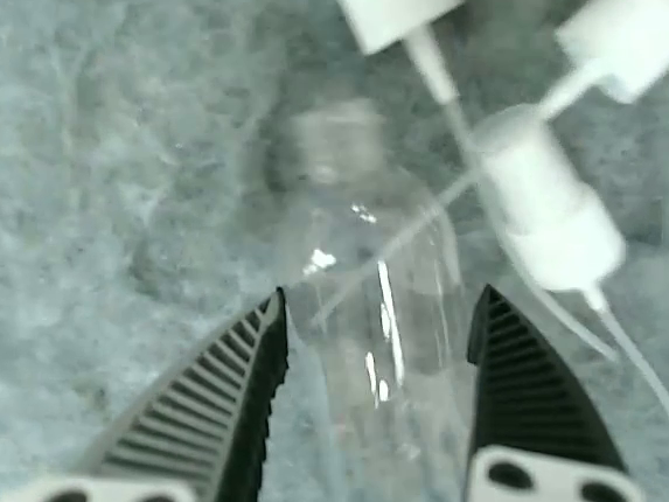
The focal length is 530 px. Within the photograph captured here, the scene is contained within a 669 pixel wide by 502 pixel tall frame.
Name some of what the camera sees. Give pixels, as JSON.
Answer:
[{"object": "clear plastic bottle", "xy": [357, 215]}]

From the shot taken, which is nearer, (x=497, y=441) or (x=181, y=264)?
(x=497, y=441)

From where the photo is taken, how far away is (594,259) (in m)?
0.13

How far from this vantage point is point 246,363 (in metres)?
0.10

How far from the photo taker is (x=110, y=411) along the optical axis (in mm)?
159

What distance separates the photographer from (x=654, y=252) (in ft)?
0.46

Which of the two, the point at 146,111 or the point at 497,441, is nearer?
the point at 497,441

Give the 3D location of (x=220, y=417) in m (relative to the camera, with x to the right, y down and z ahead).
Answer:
(-0.020, 0.029, 0.091)

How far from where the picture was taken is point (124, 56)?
13.0 cm

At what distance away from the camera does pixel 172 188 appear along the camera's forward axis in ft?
0.45

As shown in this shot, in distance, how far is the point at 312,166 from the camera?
0.14 m

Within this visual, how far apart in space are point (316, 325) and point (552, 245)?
66 mm

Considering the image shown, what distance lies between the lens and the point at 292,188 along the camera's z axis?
0.457 feet

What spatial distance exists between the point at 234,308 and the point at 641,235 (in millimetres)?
112

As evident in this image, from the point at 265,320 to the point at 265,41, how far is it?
6.7 cm

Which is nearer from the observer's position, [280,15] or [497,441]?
[497,441]

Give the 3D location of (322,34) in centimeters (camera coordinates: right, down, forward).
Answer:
(-0.3, -5.3, 12.8)

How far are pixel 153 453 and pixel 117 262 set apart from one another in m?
0.07
